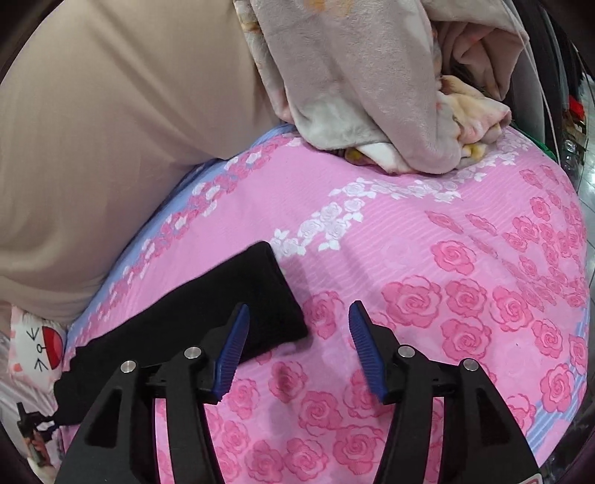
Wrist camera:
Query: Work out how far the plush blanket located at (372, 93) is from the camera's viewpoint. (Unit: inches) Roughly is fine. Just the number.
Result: 9
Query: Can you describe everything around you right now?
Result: I'm looking over a pink bedspread printed with roses, with a black piece of cloth lying on it in front of my two blue-tipped gripper fingers. A large beige cushion or pillow-like object is at the upper left, and a bunched pale blanket is at the top. At the left edge there is a white item with a red cartoon face, along with part of another black gripper-like device, and some clutter and a tiled floor show at the right.
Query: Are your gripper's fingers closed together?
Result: No, my two fingers are wide apart.
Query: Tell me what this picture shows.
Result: It shows a black cloth lying on a pink rose-patterned bedspread, with a beige cushion-like object and a bunched blanket behind it and a gripper with blue-tipped fingers in front.
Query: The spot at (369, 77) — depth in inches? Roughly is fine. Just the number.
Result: 8
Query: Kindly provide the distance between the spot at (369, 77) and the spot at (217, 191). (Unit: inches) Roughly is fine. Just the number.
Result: 13
